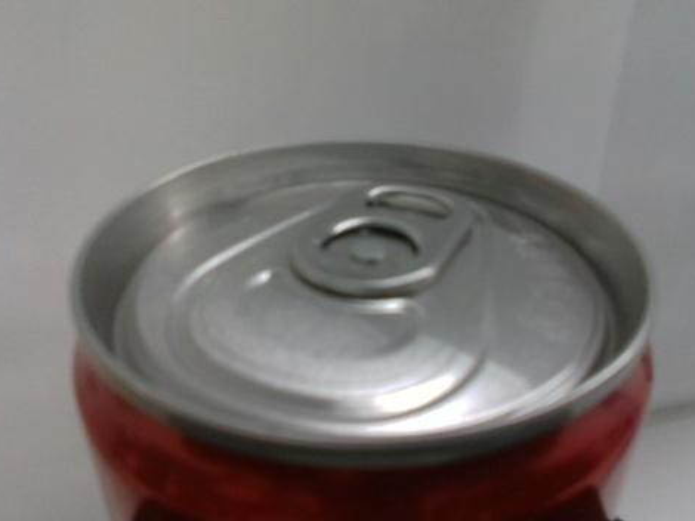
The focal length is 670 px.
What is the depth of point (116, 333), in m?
0.16
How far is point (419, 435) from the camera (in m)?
0.15
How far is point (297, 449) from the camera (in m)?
0.14
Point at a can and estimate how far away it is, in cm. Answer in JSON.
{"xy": [364, 310], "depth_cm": 16.9}
